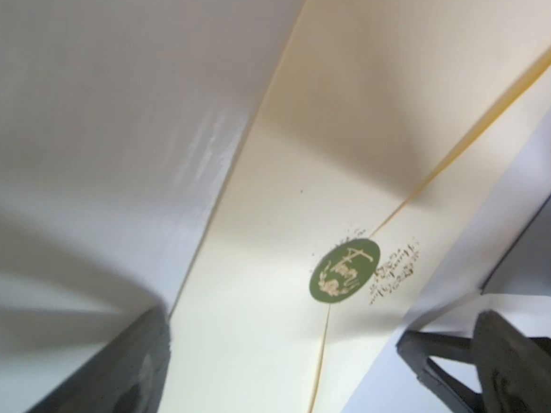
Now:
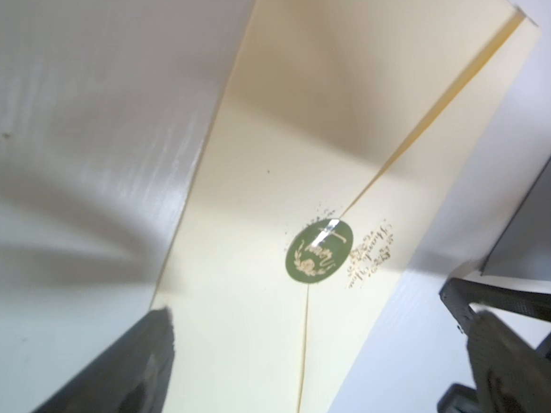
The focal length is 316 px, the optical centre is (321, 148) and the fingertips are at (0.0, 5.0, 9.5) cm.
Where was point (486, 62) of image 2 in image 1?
[535, 79]
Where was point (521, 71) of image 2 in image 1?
out of view
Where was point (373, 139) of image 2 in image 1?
[407, 163]
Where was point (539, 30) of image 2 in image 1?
out of view
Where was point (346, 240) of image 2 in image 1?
[373, 259]
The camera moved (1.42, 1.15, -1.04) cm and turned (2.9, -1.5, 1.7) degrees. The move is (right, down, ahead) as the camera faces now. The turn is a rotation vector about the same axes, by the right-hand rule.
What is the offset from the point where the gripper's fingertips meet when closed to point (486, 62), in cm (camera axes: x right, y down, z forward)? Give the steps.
Same point in image 1: (535, 79)
Lens distortion: small
Without the rotation = (535, 79) rotated by (-2.9, 1.5, -1.7) degrees = (543, 88)
Shift in x = 543 - 486 = 57 px
Pixels from centre = 543 - 321 = 222 px
Depth = (focal length * move right - pixels from centre * move ahead) / shift = (316 * 1.42 - 222 * (-1.04)) / 57 = (448.72 - (-230.88)) / 57 = 679.6 / 57 = 11.9 cm
Right of the camera ~ 6.2 cm
Down from the camera ~ -3.0 cm
From the fingertips = (right, down, depth) - fingertips = (6.2, -3.0, 11.9) - (0.0, 5.0, 9.5) = (6.2, -8.0, 2.4) cm
Between the fingers? no
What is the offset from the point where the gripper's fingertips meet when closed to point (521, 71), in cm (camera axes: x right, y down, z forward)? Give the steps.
Same point in image 1: out of view, so can't triangulate
Depth ~ 13.4 cm
Right of the camera ~ 8.5 cm
Down from the camera ~ -3.1 cm
From the fingertips = (right, down, depth) - fingertips = (8.5, -3.1, 13.4) - (0.0, 5.0, 9.5) = (8.5, -8.1, 3.9) cm
Between the fingers? no
